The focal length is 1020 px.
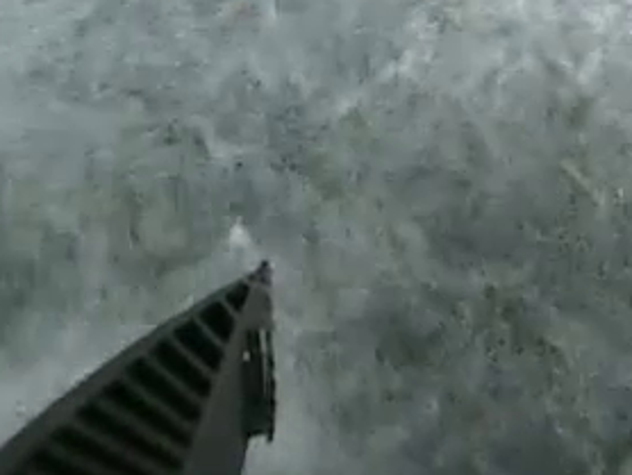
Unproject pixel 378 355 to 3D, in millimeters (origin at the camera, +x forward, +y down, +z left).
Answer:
(194, 22, -12)

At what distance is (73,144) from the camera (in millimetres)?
186

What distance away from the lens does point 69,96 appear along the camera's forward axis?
0.616ft

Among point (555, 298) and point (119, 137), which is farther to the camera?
point (555, 298)

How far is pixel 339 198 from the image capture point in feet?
0.656

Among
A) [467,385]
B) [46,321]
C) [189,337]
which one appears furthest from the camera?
[467,385]

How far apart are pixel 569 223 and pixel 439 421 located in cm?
5.2

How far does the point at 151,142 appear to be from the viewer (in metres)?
0.190

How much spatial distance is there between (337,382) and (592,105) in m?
0.088

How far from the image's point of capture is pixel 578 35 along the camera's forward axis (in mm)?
231

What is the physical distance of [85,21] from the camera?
0.632ft

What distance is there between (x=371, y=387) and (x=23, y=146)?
7.6 centimetres

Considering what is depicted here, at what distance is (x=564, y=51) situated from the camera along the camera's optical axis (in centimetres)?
22.8

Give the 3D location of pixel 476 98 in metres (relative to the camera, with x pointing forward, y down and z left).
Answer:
(0.217, -0.030, -0.034)

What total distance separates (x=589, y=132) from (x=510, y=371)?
59mm

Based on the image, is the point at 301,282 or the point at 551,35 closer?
the point at 301,282

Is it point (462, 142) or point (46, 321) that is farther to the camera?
point (462, 142)

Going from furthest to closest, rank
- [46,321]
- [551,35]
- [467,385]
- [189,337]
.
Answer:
[551,35] > [467,385] > [46,321] > [189,337]

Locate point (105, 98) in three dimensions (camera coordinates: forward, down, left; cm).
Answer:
(19.0, -2.6, 3.9)

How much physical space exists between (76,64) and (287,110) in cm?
4.1

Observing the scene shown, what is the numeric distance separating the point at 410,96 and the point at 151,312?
7.1 cm

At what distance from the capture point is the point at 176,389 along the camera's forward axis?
4.32 inches

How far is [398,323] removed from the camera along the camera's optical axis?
197mm
